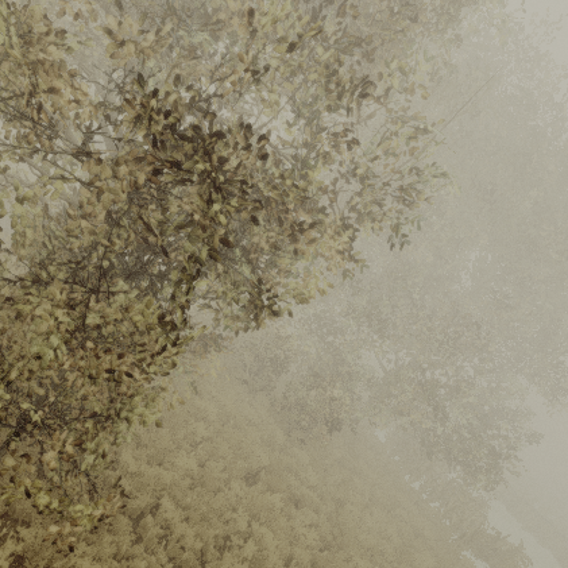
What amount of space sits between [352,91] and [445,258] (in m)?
14.4

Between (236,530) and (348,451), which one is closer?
(236,530)

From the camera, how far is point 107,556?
5342mm

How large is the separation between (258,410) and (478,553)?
11.6 meters

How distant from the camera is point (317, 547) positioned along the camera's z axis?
960 cm

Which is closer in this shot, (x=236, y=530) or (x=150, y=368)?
(x=150, y=368)

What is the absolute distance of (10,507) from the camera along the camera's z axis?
5204 millimetres

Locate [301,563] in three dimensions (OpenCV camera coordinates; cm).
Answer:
(36, 584, 838)

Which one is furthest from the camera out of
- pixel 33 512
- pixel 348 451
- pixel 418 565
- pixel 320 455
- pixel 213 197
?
pixel 348 451

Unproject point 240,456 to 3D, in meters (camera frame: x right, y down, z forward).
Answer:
(-1.12, 4.43, 10.45)

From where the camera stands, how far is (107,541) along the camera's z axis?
19.3 ft

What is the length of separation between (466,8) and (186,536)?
19.6 meters

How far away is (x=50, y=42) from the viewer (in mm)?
3854

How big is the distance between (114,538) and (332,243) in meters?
5.31

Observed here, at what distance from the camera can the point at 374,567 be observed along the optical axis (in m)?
10.1

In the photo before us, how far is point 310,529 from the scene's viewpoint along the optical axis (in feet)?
31.1

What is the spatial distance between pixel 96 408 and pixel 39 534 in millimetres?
1878

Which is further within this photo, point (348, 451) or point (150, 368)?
point (348, 451)

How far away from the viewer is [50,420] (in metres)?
4.83

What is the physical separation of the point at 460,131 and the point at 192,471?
13206 mm

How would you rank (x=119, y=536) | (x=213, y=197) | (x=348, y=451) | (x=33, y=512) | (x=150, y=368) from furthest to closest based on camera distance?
(x=348, y=451)
(x=119, y=536)
(x=33, y=512)
(x=150, y=368)
(x=213, y=197)

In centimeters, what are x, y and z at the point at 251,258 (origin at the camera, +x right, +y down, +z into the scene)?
(-40, -26, 506)

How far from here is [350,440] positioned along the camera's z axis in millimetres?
17334
